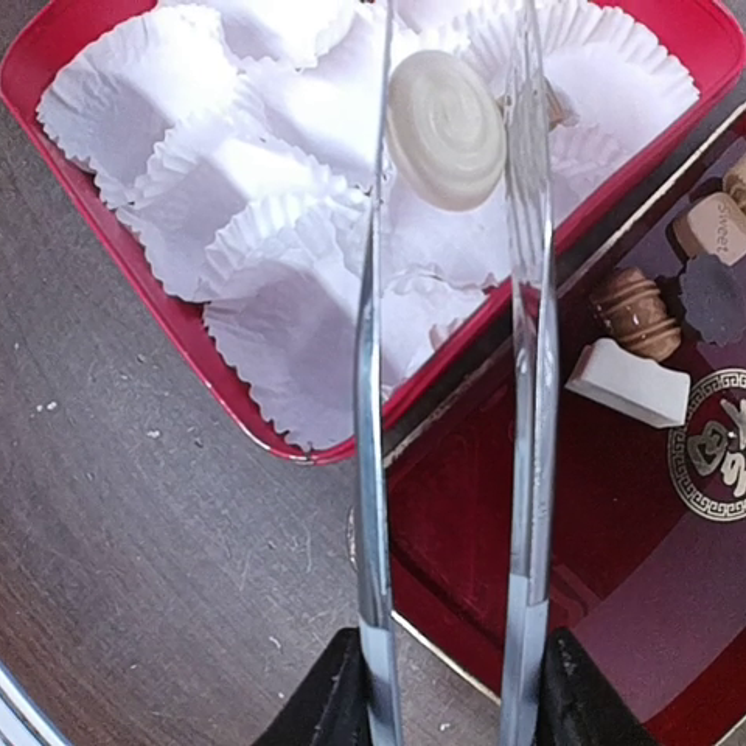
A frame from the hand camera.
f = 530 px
Tell me which is farther from the gripper's fingertips, the white paper cups or the white block at (620, 381).
The white paper cups
Assess: does a 3.7 cm forward motion of the gripper take the fingertips past the dark red tray at (625, 529)? Return a boolean.
False
From the camera's view, compared with the white paper cups, is the dark red tray at (625, 529) right or left?
Right
To get to the dark red tray at (625, 529), does the white paper cups need to travel up or down in the frame?
Down
